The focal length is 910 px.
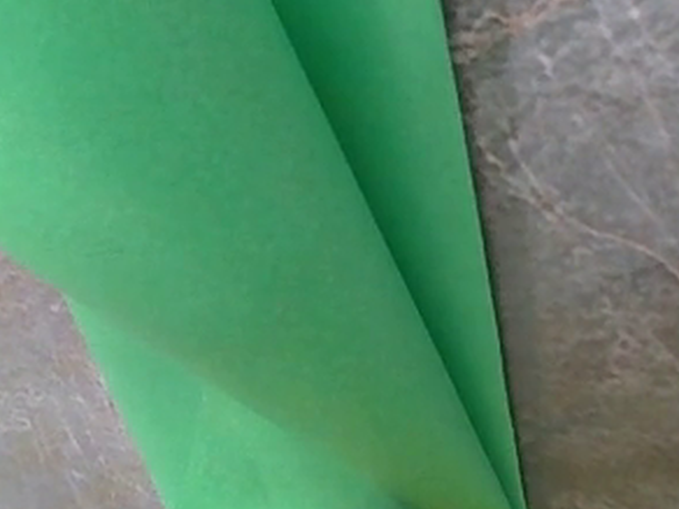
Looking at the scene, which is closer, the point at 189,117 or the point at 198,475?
the point at 189,117

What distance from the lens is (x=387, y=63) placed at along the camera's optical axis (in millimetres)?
75

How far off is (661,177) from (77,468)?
10.2 cm

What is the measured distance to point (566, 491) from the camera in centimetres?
8.0

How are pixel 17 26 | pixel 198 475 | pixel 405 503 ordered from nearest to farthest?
pixel 17 26, pixel 405 503, pixel 198 475

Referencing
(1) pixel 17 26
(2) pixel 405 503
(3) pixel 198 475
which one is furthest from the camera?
(3) pixel 198 475

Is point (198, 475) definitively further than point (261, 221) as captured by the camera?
Yes

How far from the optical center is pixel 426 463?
0.08 meters

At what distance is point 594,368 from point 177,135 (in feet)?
0.12

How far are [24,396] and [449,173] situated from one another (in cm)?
9.2

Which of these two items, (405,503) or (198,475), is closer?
(405,503)

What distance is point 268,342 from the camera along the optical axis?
0.240ft

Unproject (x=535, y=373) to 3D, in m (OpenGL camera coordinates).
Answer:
(0.017, -0.010, -0.078)

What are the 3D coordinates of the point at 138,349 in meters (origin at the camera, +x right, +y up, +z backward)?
(-0.024, -0.012, -0.113)

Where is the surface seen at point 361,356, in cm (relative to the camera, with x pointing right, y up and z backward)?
(0.2, -0.8, -7.5)

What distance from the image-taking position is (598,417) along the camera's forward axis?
2.96 inches

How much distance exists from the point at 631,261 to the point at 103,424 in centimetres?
8.4

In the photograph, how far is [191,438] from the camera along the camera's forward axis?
0.11m

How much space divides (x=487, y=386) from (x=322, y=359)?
0.02m

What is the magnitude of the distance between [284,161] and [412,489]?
0.03m

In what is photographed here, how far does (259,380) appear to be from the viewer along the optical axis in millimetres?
76

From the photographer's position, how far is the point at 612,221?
0.07 metres

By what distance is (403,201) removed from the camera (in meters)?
0.08
